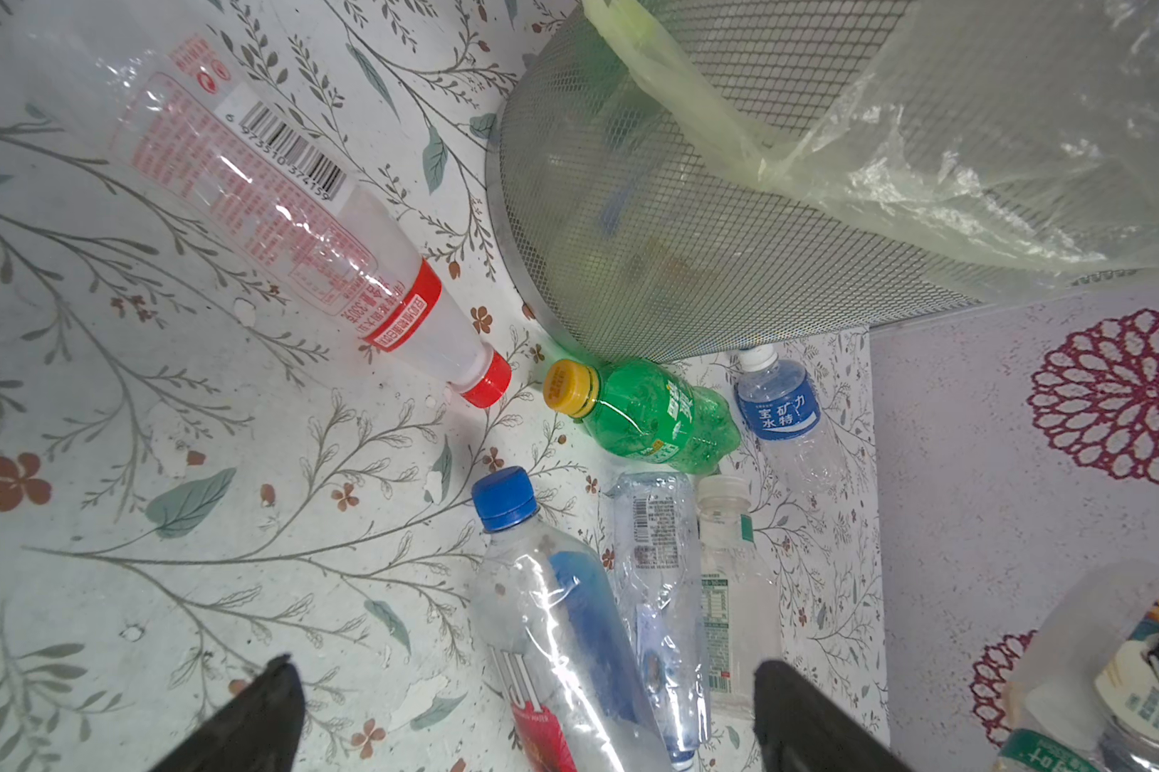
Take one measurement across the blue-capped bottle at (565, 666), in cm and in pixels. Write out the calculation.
True size ≈ 6.7 cm
Opposite edges: (501, 693), (629, 641)
Apparent size = sqrt((629 - 501)^2 + (693 - 641)^2) = 138 px
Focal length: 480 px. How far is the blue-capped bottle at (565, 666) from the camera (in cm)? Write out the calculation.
Distance from the camera = focal length * true size / apparent size = 480 * 6.7 / 138 = 23.3 cm
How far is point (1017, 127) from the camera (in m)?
0.128
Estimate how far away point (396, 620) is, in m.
0.231
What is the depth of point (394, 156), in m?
0.262
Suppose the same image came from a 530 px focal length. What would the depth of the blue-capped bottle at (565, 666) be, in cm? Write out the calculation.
Distance from the camera = focal length * true size / apparent size = 530 * 6.7 / 138 = 25.7 cm
